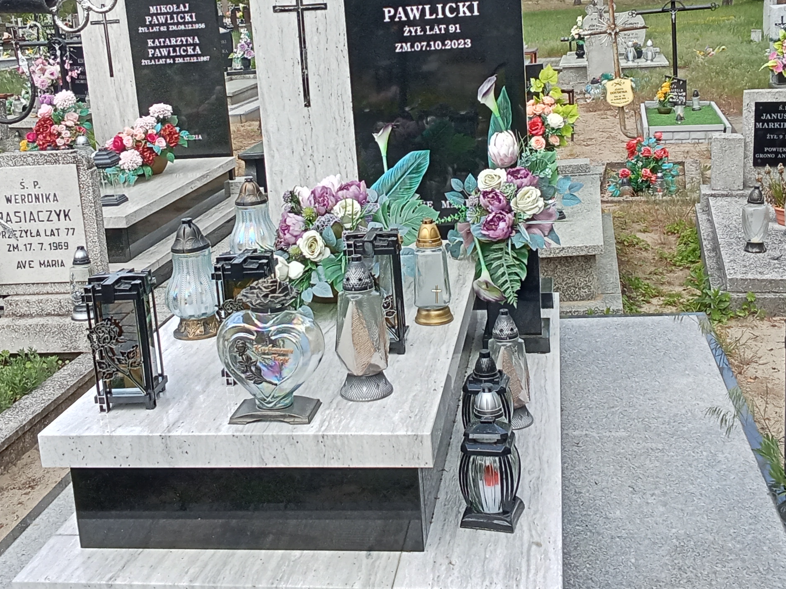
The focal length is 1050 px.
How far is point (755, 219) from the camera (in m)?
4.500
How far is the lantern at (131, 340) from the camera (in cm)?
235.5
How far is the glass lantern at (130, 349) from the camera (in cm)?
235.5
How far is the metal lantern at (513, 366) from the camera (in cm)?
309.6
